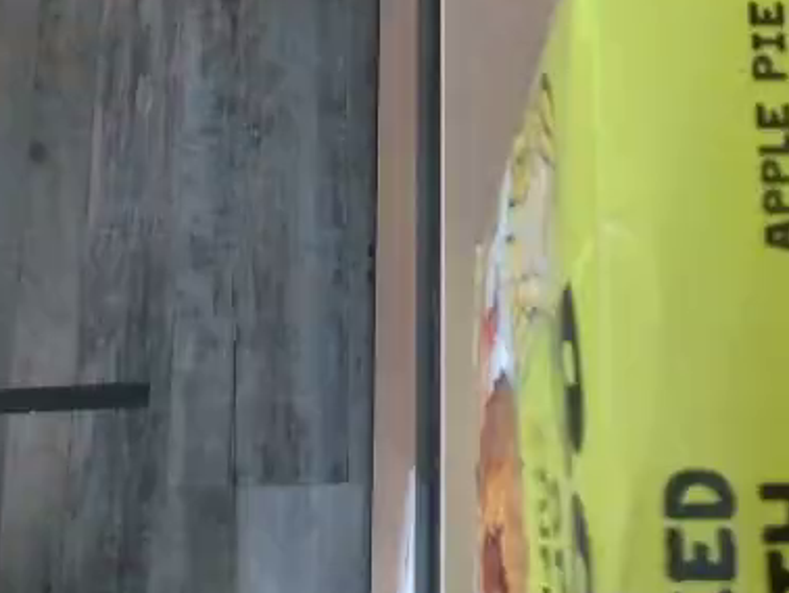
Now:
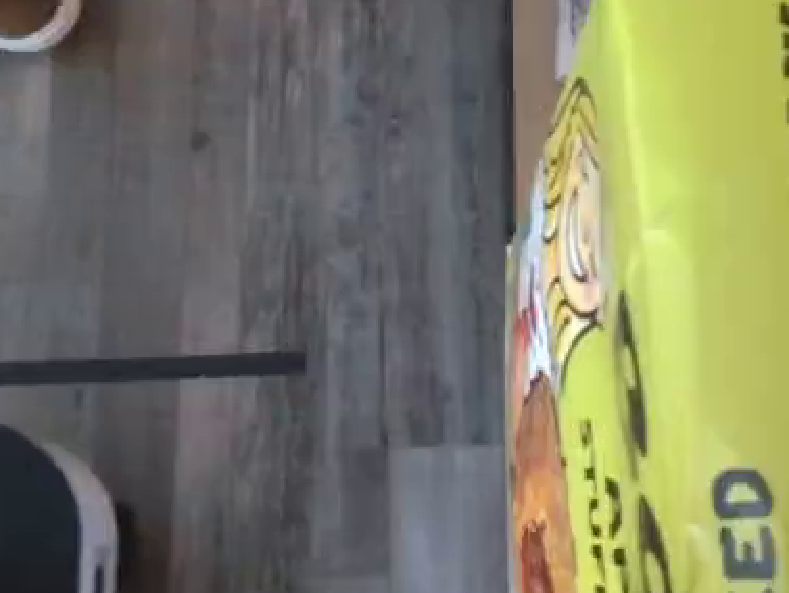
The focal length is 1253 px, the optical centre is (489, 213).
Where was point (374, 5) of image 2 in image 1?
[236, 7]
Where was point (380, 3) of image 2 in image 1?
[243, 5]
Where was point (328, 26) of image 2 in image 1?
[185, 29]
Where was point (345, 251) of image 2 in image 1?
[196, 272]
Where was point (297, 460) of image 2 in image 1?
[136, 501]
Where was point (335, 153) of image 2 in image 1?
[188, 166]
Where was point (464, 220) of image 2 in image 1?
[328, 238]
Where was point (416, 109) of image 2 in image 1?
[279, 119]
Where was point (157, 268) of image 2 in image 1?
out of view
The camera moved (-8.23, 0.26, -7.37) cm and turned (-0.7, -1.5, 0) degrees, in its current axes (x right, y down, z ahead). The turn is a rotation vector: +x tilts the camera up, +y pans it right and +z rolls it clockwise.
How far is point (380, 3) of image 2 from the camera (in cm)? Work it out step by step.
Match in image 1: (243, 5)
Lens distortion: small
Corrected for the turn = (243, 5) rotated by (0.7, 1.5, 0) degrees = (276, -10)
Parallax in x = 276 − 380 = -104 px
Pixels from centre = 276 − 489 = -213 px
Depth = (focal length × move right − pixels from centre × move ahead) / parallax = (1253 × (-8.23) − (-213) × (-7.37)) / (-104) = (-10312.19 − 1569.81) / (-104) = -11882 / (-104) = 114.2 cm
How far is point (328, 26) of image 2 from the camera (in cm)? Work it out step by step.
Match in image 1: (185, 29)
Lens distortion: small
Corrected for the turn = (185, 29) rotated by (0.7, 1.5, 0) degrees = (219, 14)
Parallax in x = 219 − 328 = -109 px
Pixels from centre = 219 − 489 = -270 px
Depth = (focal length × move right − pixels from centre × move ahead) / parallax = (1253 × (-8.23) − (-270) × (-7.37)) / (-109) = (-10312.19 − 1989.9) / (-109) = -12302.09 / (-109) = 112.9 cm
